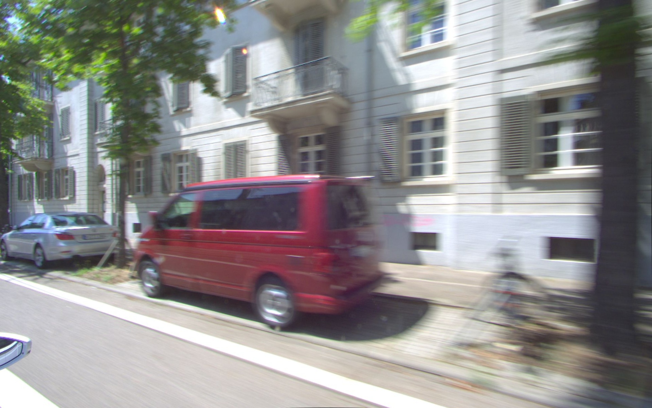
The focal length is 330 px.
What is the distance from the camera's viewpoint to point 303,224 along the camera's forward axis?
163 inches

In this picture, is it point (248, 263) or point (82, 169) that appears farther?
point (82, 169)

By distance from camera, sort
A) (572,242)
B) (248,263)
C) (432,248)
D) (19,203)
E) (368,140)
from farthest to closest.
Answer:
(19,203) > (368,140) > (432,248) > (572,242) > (248,263)

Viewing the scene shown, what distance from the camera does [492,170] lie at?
755 centimetres

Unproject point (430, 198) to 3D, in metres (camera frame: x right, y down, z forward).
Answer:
(2.66, -0.29, 8.54)

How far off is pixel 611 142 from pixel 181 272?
579 centimetres

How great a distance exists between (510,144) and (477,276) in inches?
113

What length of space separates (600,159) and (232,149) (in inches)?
454

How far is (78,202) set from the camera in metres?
18.6

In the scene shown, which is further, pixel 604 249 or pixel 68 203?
pixel 68 203

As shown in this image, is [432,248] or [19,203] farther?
[19,203]

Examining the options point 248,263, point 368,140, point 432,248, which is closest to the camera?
point 248,263

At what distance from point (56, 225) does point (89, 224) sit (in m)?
0.74

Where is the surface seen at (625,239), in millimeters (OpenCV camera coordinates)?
(2808, 268, 3126)

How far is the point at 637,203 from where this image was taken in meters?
3.09

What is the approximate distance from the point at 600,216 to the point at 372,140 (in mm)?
6521

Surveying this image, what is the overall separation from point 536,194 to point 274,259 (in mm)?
5955

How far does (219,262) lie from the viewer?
487 centimetres

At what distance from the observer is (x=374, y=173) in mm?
9377

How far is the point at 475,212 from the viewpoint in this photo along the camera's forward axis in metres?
7.76

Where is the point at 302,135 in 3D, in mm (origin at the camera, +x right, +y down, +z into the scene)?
(-789, -2331, 10844)

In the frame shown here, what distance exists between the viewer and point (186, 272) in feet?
17.5

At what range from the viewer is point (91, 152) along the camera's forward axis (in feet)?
59.2
